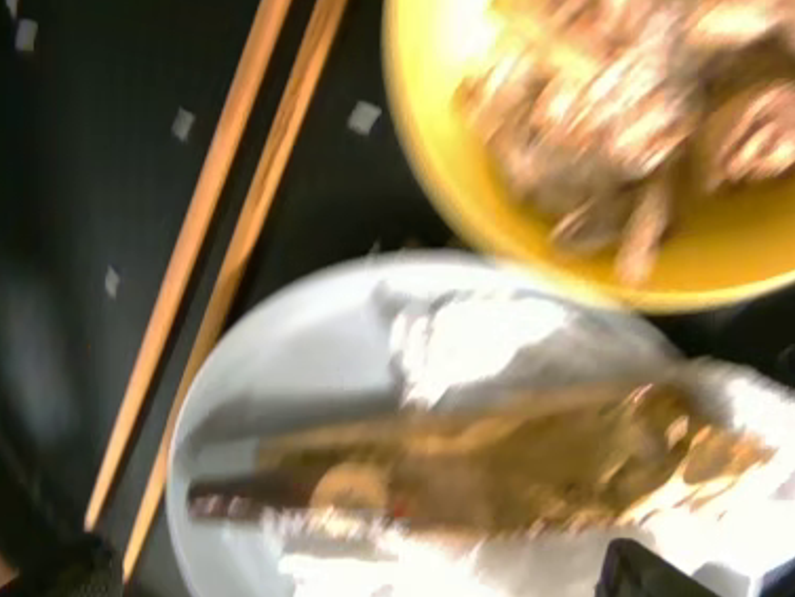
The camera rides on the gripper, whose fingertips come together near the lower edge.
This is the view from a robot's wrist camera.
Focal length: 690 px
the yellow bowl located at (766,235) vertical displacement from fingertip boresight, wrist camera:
up 1.0 inches
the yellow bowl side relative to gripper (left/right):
right
